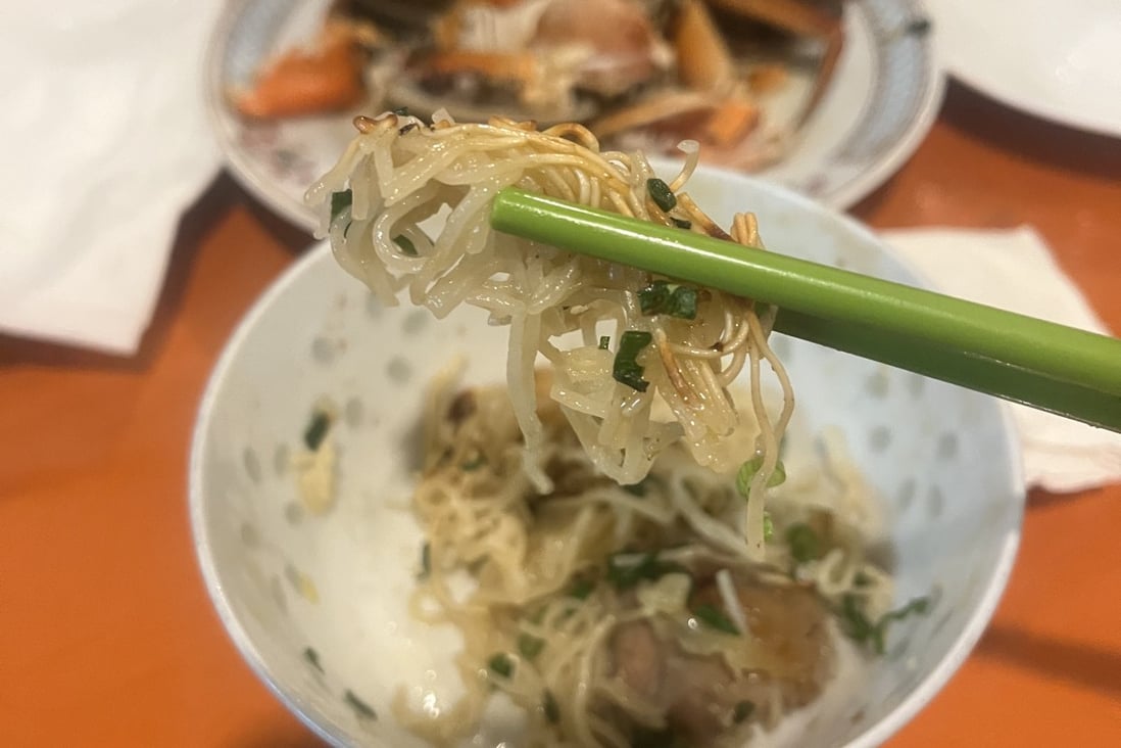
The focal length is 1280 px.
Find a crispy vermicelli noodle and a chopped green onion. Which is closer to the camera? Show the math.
Crispy vermicelli noodle: at (556, 286), depth ≈ 16.6 cm
Chopped green onion: at (879, 627), depth ≈ 20.9 cm
Comparison: 16.6 < 20.9
Answer: crispy vermicelli noodle
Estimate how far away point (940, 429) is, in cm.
21.1
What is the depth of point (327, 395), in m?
0.23
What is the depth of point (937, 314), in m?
0.15
